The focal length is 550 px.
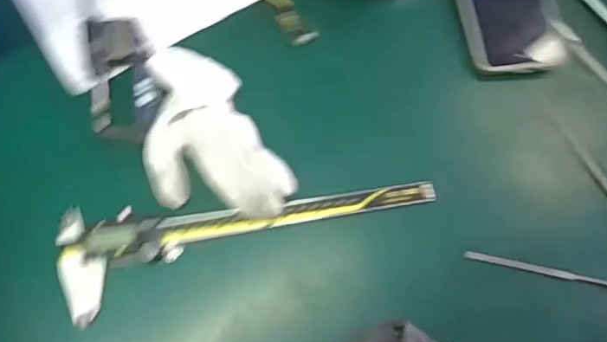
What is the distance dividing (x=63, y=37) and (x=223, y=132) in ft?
0.540

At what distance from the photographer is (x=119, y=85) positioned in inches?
17.19

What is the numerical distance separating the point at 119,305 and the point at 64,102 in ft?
0.618

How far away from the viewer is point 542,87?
0.489 m

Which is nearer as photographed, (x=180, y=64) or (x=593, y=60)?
(x=180, y=64)

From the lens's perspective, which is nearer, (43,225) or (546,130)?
(43,225)

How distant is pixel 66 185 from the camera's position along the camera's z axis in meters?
0.461

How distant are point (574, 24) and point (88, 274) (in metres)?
0.469

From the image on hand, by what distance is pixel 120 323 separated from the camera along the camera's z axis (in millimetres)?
483

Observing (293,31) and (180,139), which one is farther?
(293,31)

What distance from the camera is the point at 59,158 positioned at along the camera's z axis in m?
0.462

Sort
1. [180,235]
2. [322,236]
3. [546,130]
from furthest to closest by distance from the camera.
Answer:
[322,236], [546,130], [180,235]

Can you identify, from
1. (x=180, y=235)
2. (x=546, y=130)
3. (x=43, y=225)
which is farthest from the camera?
(x=546, y=130)

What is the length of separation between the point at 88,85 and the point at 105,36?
44 mm

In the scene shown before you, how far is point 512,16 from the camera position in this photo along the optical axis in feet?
1.751

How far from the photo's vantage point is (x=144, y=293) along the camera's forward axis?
497mm

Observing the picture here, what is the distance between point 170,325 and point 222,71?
0.787ft

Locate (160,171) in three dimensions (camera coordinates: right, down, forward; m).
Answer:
(-0.112, 0.001, 0.417)

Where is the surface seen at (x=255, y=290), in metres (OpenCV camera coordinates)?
(-0.049, 0.116, 0.536)

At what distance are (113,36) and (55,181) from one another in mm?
136

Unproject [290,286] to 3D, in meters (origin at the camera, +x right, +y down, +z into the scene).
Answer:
(-0.015, 0.113, 0.550)

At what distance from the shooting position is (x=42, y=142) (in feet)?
1.504

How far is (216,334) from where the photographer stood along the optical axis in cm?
52.1
